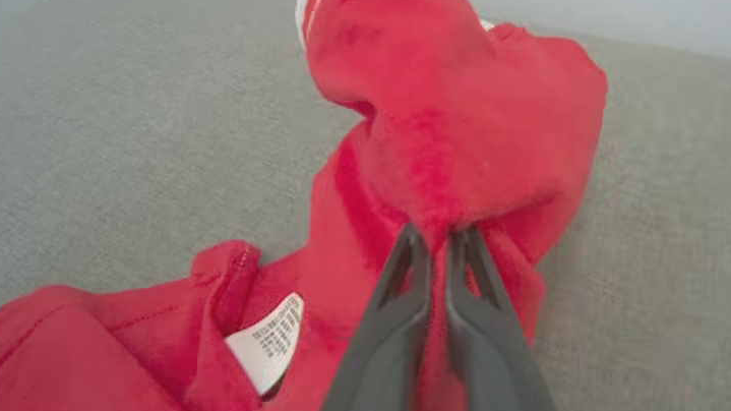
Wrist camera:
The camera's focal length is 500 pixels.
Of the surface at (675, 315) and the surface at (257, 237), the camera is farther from the surface at (257, 237).
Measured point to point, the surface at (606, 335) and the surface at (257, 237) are 6.3 in apart.
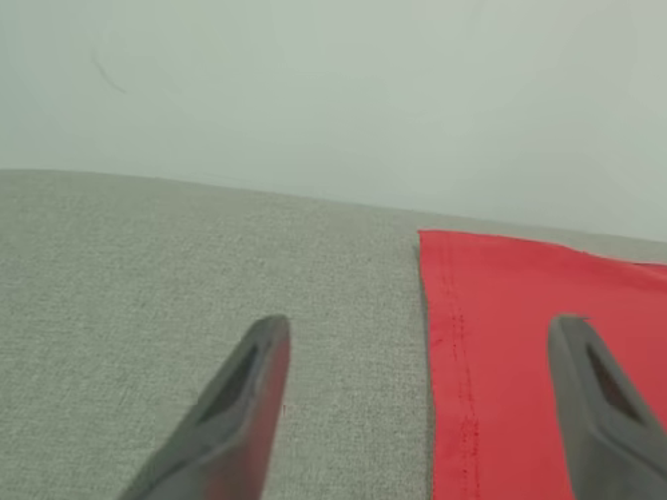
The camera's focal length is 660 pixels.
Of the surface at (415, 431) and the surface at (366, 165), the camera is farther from the surface at (366, 165).
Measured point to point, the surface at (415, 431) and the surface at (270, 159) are 15.2 in apart.
